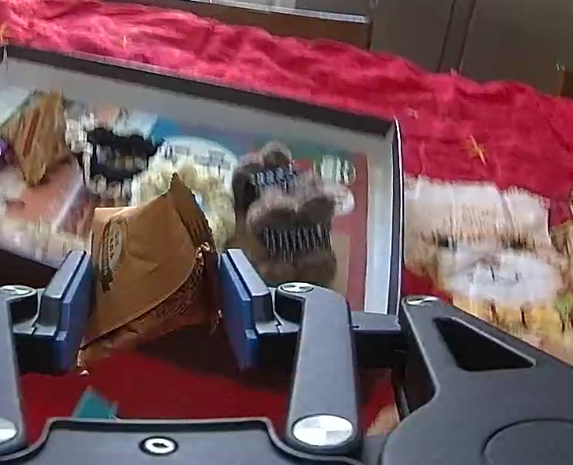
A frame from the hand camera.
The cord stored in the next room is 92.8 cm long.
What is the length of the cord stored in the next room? 92.8 cm
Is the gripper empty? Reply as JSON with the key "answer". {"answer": "no"}
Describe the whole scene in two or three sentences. A gripper with dark arms and blue pads is holding a brownish-orange wrapped packet. Behind it is a shallow, light-walled box or tray with a colourful printed bottom, holding several fuzzy black, cream and brown items and another wrapped packet. It sits on crinkled red fabric, with a printed animal face visible to the right.
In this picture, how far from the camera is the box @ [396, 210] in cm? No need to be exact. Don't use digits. Thirty-two centimetres
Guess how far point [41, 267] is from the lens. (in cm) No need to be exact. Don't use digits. Twenty-three centimetres
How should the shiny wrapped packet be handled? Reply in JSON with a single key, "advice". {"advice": "Hold it with light, even pressure so the wrapper doesn't tear and whatever is inside isn't crushed."}
